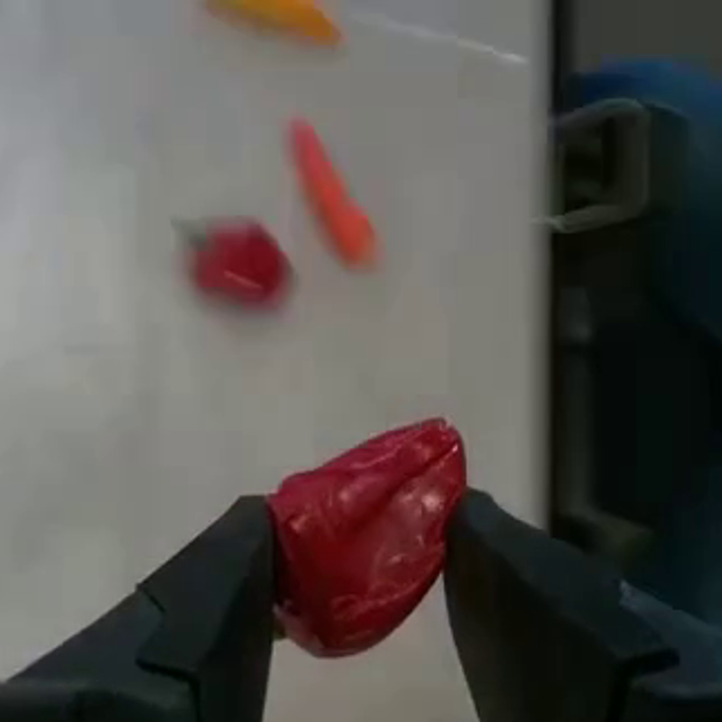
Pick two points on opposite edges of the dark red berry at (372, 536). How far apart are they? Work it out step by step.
Real span: about 2.4 cm
Edges: (335, 457), (408, 613)
Span in pixels = sqrt((408 - 335)^2 + (613 - 457)^2) = 172 px
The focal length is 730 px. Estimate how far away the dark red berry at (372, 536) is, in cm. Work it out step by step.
Distance = focal length * real span / span in pixels = 730 * 2.4 / 172 = 10.2 cm
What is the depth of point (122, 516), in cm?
23.9
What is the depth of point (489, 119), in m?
0.30
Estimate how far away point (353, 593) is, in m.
0.10
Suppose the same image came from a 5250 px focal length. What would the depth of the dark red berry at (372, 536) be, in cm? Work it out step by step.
Distance = focal length * real span / span in pixels = 5250 * 2.4 / 172 = 73.3 cm
